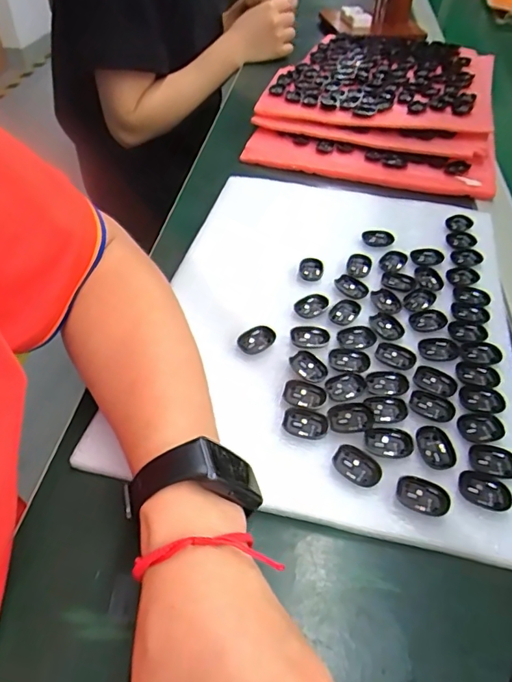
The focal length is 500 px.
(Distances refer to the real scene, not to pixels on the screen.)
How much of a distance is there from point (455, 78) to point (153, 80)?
1.417ft

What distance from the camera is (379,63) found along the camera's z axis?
0.675 meters

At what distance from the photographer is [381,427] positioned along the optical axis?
30.2 cm

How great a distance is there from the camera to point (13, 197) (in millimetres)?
240

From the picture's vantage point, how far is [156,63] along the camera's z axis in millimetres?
781

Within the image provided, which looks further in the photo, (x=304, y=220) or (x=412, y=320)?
(x=304, y=220)

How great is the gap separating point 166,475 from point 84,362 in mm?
103

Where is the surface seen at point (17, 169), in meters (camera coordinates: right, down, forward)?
(-0.117, -0.084, 0.244)

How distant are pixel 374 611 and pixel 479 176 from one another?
0.458m

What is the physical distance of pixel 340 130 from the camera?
0.566 meters

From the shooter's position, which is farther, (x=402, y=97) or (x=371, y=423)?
(x=402, y=97)

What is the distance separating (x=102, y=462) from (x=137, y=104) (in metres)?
0.645

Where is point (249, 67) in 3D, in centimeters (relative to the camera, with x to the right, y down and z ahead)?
(-1.0, -41.2, 74.8)

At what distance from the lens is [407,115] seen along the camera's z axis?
57.1 centimetres

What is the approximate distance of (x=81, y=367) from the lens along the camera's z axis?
0.292 metres

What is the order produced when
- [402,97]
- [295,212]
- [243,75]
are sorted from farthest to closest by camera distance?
[243,75]
[402,97]
[295,212]

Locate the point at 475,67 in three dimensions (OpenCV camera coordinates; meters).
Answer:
(0.300, -0.374, 0.677)

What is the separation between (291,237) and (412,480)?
1.073 ft

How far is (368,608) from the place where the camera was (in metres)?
0.244

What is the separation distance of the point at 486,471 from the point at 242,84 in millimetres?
685

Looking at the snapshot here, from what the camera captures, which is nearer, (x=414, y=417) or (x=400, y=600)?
(x=400, y=600)

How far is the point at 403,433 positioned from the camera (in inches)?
11.68

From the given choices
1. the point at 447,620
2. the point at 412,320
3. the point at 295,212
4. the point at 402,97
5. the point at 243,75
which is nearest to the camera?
the point at 447,620
